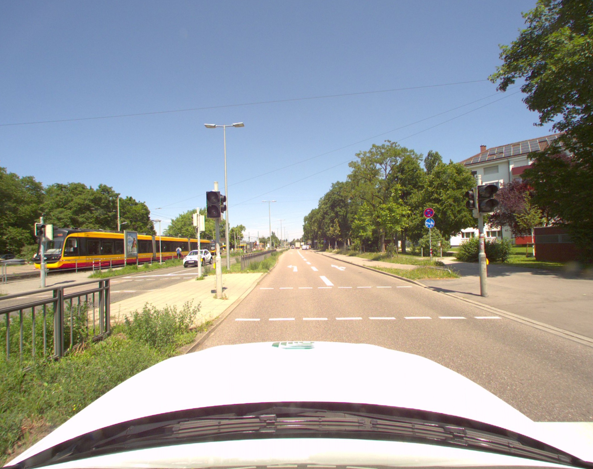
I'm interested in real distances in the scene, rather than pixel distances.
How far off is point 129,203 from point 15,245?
24.9 m

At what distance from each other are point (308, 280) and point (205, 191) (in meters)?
5.89

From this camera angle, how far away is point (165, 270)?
815 inches

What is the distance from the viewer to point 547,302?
20.6 feet

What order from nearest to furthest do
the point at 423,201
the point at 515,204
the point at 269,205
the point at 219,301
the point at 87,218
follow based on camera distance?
the point at 219,301 → the point at 515,204 → the point at 423,201 → the point at 269,205 → the point at 87,218

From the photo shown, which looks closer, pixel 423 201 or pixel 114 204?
pixel 423 201

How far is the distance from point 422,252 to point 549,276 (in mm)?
15198

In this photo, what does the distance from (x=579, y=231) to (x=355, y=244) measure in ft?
127

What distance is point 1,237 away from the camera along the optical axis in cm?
5871

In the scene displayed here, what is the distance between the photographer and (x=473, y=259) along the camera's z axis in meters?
17.4

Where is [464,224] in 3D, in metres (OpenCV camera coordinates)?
(16.73, -0.98, 26.57)

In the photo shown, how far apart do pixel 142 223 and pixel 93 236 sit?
56.5 meters

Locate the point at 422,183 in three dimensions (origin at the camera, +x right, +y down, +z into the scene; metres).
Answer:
(17.13, -6.88, 36.46)

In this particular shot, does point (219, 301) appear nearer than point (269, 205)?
Yes

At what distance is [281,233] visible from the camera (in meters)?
71.0

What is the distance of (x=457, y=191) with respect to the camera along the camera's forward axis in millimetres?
26930

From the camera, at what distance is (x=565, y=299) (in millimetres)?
6403

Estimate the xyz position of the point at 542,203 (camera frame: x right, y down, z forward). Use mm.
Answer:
(11839, -1476, 12972)

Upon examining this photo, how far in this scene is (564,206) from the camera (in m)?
11.8

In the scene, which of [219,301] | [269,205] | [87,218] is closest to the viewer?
[219,301]

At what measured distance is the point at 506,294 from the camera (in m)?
7.36

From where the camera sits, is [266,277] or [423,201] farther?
[423,201]

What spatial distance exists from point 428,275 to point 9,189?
287 ft
